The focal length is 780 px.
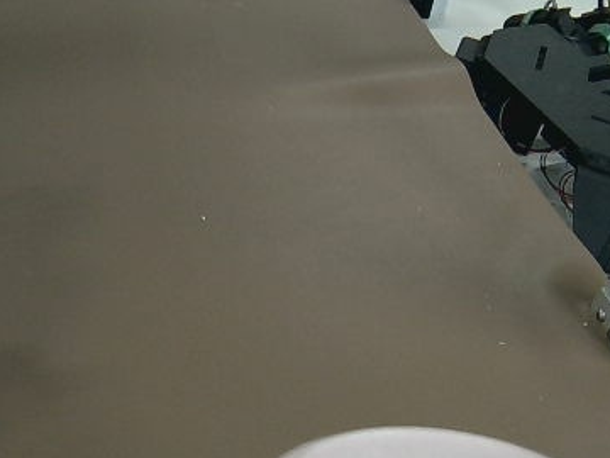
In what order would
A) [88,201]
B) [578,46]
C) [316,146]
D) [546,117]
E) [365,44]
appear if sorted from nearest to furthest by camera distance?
[88,201] → [316,146] → [546,117] → [365,44] → [578,46]

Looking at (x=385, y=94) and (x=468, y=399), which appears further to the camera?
(x=385, y=94)

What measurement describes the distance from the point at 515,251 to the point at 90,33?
0.453 m

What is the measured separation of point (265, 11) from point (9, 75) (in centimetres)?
28.1

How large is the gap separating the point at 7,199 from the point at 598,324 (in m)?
0.446

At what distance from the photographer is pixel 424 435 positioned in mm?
111

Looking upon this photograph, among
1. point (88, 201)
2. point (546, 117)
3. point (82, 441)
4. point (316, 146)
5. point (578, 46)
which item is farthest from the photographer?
point (578, 46)

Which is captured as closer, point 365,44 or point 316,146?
point 316,146

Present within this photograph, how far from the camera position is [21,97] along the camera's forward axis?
2.240ft

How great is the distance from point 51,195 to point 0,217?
0.041 metres

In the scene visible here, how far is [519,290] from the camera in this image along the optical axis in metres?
0.586

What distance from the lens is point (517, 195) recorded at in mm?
674

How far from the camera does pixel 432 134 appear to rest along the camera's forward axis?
72.5cm

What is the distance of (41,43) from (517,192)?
45.7cm

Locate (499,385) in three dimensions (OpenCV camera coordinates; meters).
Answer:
(0.130, 0.105, 0.515)

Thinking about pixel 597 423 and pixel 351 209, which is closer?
pixel 597 423

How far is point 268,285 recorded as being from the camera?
55.8cm

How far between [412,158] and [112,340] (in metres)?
0.319

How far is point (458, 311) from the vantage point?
1.848ft

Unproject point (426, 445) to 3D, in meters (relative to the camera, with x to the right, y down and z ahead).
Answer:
(0.017, 0.030, 0.108)

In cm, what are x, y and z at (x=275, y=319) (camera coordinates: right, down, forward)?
(-2.0, 6.2, 53.5)

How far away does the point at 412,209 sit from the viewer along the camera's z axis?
2.106 feet

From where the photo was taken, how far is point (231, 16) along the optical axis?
836 mm
